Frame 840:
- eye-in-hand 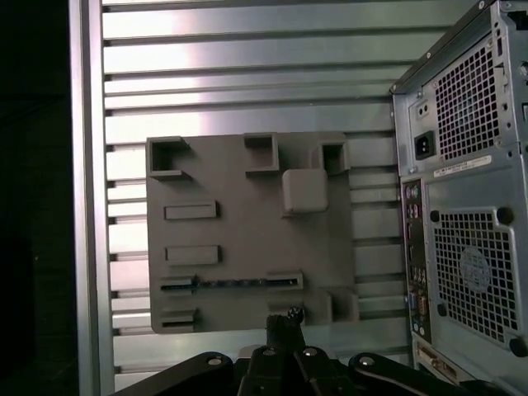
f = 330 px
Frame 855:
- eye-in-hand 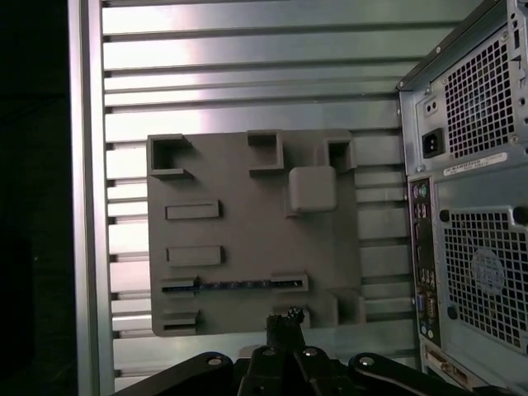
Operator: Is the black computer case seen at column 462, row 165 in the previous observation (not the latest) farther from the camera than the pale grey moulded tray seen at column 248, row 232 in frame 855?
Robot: nope
